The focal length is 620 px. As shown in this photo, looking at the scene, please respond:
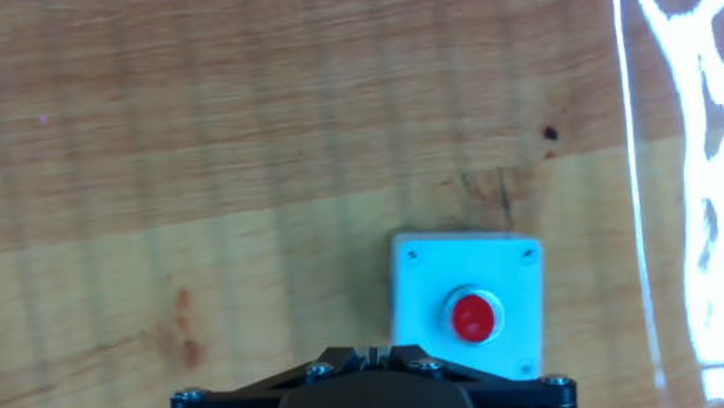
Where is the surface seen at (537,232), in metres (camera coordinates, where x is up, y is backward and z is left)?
(-0.019, -0.407, -0.115)

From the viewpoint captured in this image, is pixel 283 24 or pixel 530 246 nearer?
pixel 530 246

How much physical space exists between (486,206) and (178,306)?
207 mm

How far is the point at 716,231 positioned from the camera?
410 mm

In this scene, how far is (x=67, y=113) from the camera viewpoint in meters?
0.395

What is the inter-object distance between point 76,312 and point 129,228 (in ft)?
0.204

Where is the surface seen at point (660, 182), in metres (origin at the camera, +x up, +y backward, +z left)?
(0.014, -0.408, -0.196)

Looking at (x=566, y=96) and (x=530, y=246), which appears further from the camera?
(x=566, y=96)

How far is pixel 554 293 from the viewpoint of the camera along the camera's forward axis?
0.409 metres

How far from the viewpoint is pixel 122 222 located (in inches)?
15.71

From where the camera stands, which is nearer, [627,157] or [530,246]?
[530,246]

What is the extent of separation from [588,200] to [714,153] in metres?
0.089

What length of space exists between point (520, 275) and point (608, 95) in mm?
155

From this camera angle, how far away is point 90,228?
39.9 centimetres

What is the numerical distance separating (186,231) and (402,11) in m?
0.196

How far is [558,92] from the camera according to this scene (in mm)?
403

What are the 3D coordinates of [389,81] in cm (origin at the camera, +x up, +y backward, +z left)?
(7.9, -40.1, -1.7)

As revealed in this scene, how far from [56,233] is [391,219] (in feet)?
0.690

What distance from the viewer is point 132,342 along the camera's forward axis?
0.403m

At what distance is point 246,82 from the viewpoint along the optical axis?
1.306 feet

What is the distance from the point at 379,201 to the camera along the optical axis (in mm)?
404
